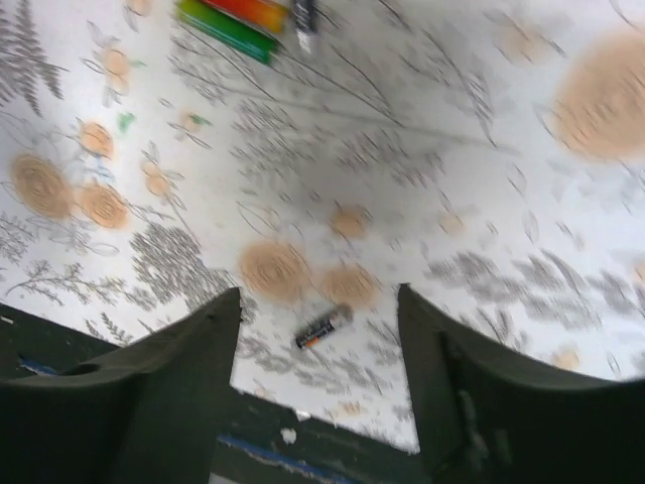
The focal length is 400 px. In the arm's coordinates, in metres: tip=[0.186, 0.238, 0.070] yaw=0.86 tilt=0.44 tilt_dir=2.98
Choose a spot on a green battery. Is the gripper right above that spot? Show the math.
Green battery: pixel (216, 24)
Spot straight below the gripper: (347, 231)
Error right in the picture ≈ -0.054 m
Error up in the picture ≈ 0.091 m
Picture right, in the arm's axes = (cos(yaw), sin(yaw)) = (cos(0.86), sin(0.86)) = (0.652, 0.758)
Picture up, in the arm's axes = (-sin(yaw), cos(yaw)) = (-0.758, 0.652)
Move = error right * picture right + error up * picture up = -0.054 * (0.652, 0.758) + 0.091 * (-0.758, 0.652) = (-0.104, 0.018) m
Goal = tip + move = (0.186, 0.238) + (-0.104, 0.018) = (0.082, 0.256) m
Distance to move = sqrt((-0.104)^2 + 0.018^2) = 0.106 m
Lined up (within 0.02 m)? 0.106 >= 0.02, so no
